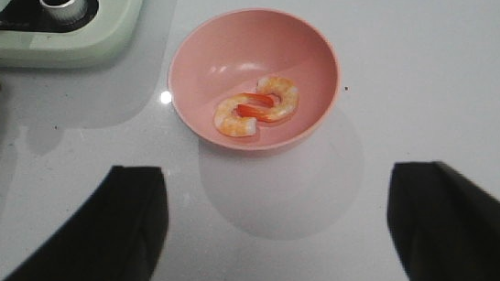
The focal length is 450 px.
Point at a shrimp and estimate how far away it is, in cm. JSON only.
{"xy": [280, 86], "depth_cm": 40.3}
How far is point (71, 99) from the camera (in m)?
0.414
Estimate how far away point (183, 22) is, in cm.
46.4
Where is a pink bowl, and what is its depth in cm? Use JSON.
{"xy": [239, 47], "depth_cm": 40.6}
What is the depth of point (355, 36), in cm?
45.3
